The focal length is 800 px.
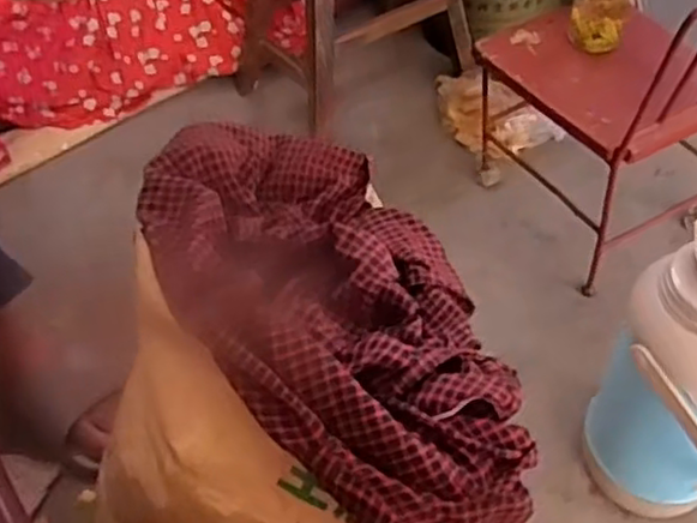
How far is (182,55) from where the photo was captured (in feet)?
4.676

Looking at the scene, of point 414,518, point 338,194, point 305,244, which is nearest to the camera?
point 414,518

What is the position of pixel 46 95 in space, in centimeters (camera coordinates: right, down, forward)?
(-49.3, -27.6, 133.8)

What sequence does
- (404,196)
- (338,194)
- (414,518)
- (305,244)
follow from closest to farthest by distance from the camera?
(414,518)
(305,244)
(338,194)
(404,196)

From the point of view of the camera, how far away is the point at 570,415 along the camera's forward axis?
100.3 centimetres

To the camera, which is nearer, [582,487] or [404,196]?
[582,487]

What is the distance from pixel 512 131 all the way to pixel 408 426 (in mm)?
806

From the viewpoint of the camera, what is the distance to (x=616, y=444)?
2.811 feet

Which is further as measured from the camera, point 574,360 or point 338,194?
point 574,360

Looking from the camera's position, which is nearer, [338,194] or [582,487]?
[338,194]

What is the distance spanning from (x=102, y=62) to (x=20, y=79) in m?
0.133

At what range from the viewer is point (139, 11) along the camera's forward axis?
54.37 inches

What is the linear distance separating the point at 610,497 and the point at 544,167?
56.2 cm

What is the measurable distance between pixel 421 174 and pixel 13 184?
0.667 metres

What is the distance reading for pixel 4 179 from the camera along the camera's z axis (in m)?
1.329

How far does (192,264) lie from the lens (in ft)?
2.090

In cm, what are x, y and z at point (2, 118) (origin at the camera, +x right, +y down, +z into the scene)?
(-54.9, -23.3, 131.1)

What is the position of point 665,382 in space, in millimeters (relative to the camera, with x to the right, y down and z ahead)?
(286, 108, 709)

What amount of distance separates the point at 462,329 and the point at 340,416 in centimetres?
16.0

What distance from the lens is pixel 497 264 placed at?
119.8cm

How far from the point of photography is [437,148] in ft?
4.408

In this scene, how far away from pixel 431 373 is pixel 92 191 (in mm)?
974

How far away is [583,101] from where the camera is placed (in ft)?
3.214
